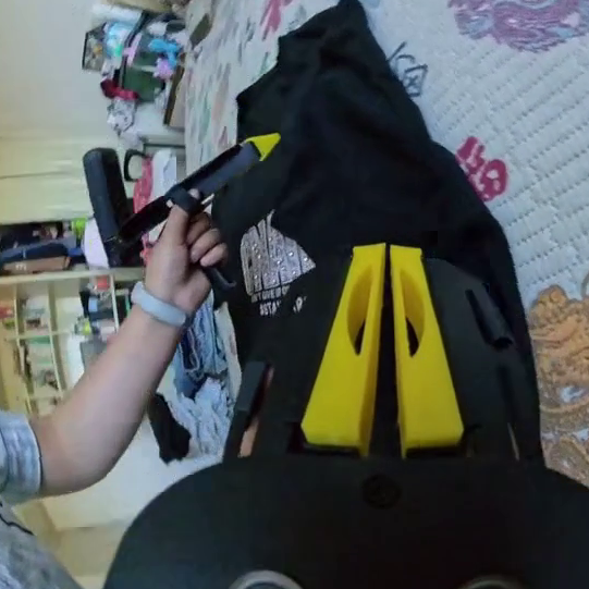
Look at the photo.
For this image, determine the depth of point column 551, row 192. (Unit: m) 0.121m
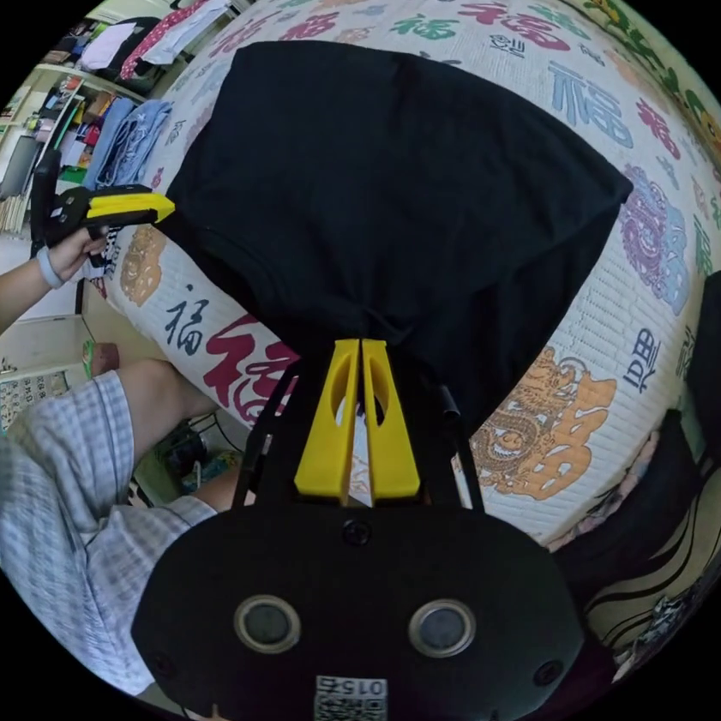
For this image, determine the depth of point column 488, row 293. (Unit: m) 0.196m
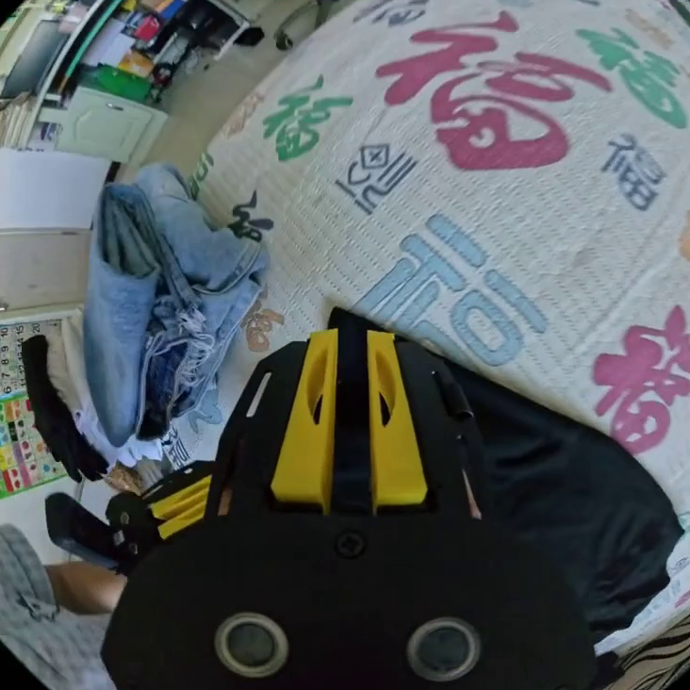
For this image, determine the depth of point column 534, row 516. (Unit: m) 0.191m
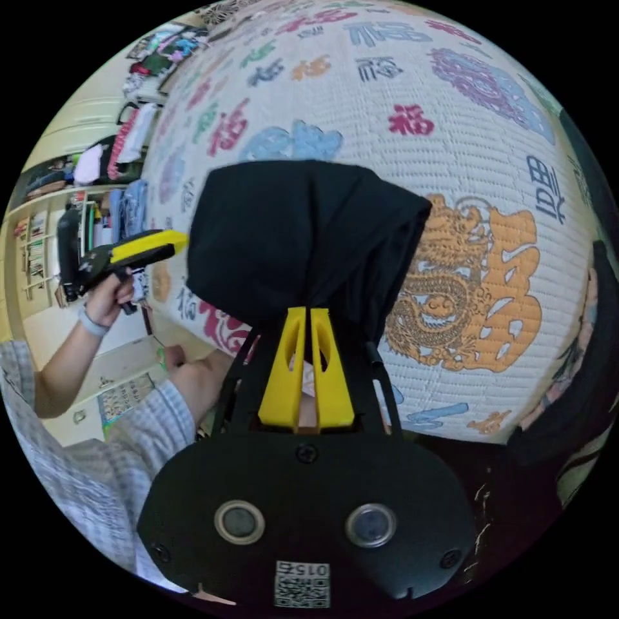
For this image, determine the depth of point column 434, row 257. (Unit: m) 0.134m
